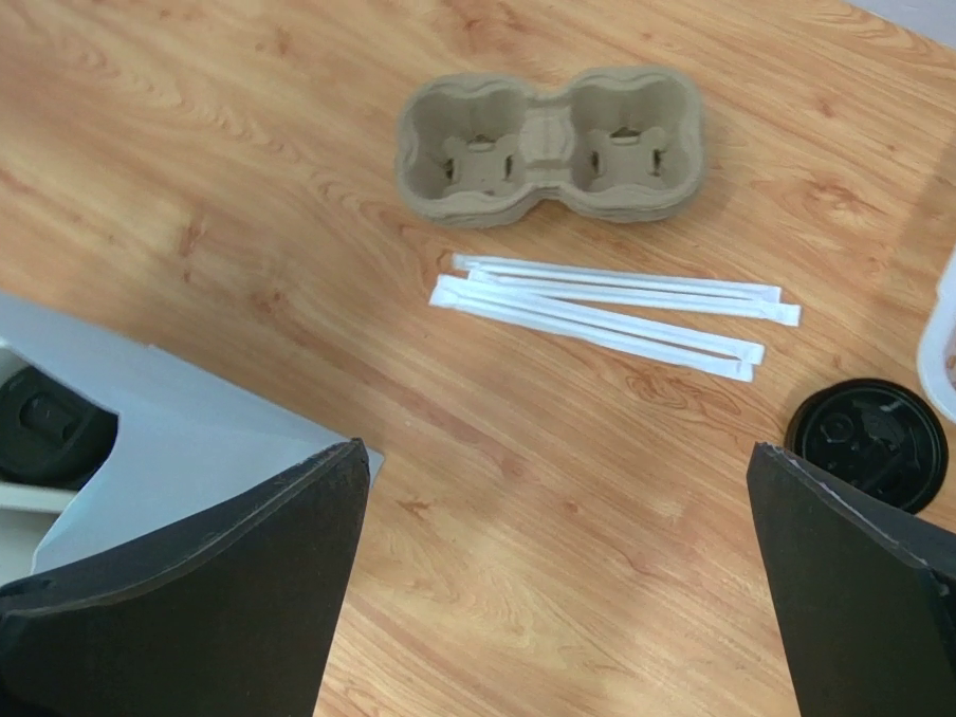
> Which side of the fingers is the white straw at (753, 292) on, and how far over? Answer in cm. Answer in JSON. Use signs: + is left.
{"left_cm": -14.0}
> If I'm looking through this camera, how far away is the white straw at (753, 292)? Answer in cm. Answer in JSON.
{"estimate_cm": 49.3}
